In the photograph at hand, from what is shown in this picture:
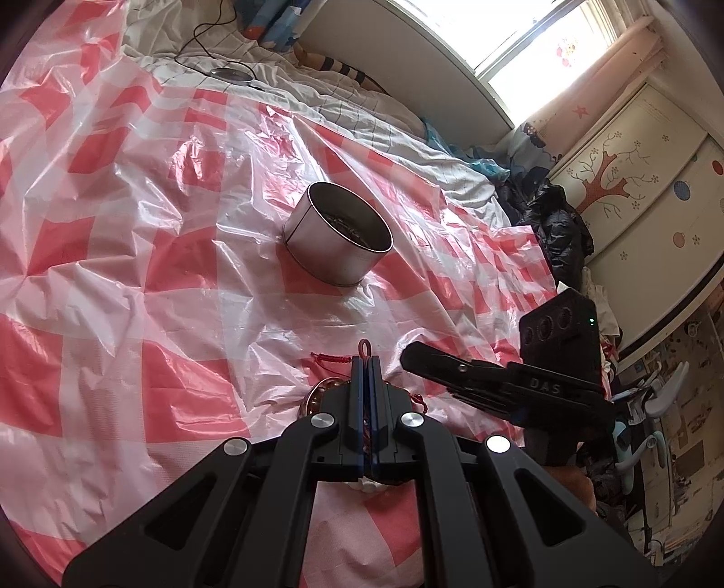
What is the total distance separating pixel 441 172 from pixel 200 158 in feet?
2.56

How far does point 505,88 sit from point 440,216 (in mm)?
1171

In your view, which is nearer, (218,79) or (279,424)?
(279,424)

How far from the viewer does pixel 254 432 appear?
0.12m

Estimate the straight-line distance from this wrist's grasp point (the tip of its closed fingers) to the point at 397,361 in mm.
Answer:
115

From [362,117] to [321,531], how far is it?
83.5 centimetres

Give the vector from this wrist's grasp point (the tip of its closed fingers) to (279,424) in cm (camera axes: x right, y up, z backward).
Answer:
(-4.5, -3.8, -0.9)

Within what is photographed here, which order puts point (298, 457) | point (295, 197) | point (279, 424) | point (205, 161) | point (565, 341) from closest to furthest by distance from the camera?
1. point (298, 457)
2. point (279, 424)
3. point (565, 341)
4. point (205, 161)
5. point (295, 197)

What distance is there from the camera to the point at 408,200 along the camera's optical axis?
0.53 m

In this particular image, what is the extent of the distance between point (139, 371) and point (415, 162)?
829 millimetres

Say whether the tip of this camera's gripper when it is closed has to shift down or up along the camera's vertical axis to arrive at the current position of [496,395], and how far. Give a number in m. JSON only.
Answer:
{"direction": "down", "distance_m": 0.026}

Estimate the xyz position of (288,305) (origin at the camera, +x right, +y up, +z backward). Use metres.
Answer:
(-0.054, -0.009, -0.206)

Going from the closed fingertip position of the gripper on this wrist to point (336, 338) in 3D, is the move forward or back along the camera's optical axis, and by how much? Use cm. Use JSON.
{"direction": "forward", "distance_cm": 8.6}

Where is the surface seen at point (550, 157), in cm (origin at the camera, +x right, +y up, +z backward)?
(101.1, 72.2, -109.1)

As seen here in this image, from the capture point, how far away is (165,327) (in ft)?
0.45

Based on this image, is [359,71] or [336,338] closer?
[336,338]

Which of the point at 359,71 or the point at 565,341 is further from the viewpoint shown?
the point at 359,71

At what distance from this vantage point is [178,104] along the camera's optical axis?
0.24m

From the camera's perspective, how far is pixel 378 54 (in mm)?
789

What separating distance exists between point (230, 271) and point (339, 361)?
105 mm

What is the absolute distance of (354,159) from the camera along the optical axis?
46.1cm

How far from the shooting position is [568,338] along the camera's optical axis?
0.16 meters

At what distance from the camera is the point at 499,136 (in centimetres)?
119.1

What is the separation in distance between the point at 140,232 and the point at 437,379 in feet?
0.76

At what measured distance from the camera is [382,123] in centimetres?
71.1

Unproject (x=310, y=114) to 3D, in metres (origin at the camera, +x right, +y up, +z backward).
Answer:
(-0.110, 0.403, -0.528)

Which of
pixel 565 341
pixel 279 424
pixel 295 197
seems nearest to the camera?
pixel 279 424
